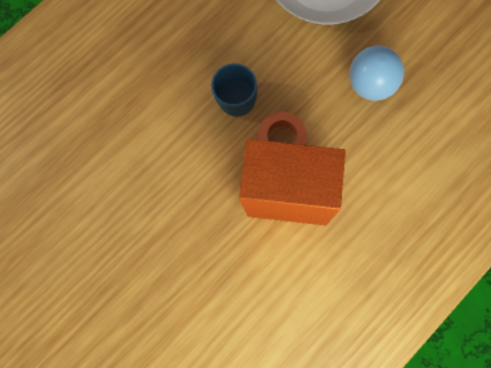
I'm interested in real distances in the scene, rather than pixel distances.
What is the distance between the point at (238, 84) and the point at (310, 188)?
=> 0.189 m.
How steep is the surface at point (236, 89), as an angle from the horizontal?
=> 0 degrees.
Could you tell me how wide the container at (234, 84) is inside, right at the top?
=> 0.043 m.
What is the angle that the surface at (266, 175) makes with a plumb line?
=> 90 degrees.
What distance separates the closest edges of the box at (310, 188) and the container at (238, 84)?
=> 0.060 m.
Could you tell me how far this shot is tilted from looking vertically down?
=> 12 degrees.
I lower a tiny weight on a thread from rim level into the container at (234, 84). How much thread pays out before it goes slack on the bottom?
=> 0.032 m.
